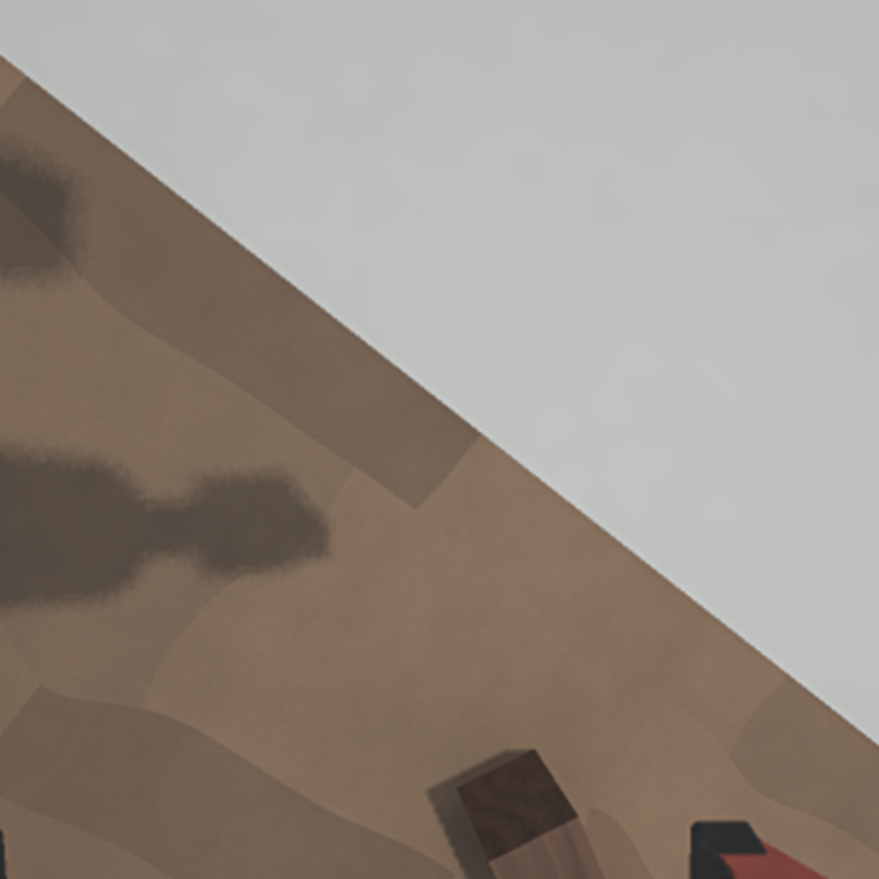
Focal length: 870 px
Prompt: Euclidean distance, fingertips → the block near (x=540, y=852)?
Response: 13 cm

